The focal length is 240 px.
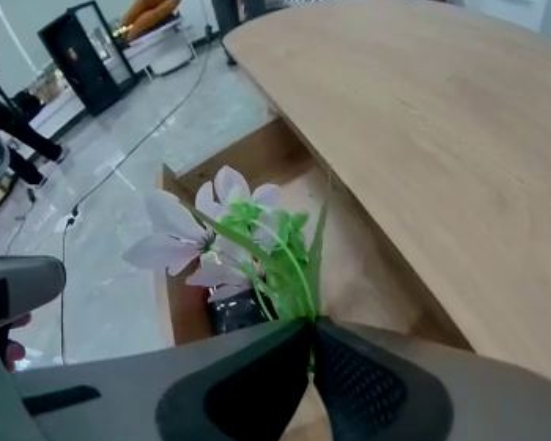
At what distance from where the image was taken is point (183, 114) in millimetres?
1328

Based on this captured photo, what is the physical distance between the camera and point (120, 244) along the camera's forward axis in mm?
851

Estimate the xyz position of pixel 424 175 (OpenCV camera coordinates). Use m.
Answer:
(0.084, -0.025, 0.117)

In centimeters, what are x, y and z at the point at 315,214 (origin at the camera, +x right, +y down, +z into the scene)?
(4.3, -0.6, 25.6)

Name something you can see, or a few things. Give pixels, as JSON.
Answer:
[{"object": "flower", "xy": [214, 229]}]

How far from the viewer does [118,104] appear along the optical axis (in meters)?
2.026

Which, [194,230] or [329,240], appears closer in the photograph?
[194,230]

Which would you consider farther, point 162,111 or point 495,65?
point 162,111

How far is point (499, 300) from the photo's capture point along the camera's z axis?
7.1cm

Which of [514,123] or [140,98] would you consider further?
[140,98]

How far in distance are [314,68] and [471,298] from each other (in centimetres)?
26.1

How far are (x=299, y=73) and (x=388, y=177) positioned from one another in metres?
0.182

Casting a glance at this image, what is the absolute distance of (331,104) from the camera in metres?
0.181

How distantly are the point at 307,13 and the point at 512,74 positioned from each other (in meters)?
0.478

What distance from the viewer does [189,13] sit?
83.02 inches

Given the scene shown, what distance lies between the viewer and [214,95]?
1357 millimetres

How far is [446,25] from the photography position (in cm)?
24.1

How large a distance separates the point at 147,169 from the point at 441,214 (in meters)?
1.236
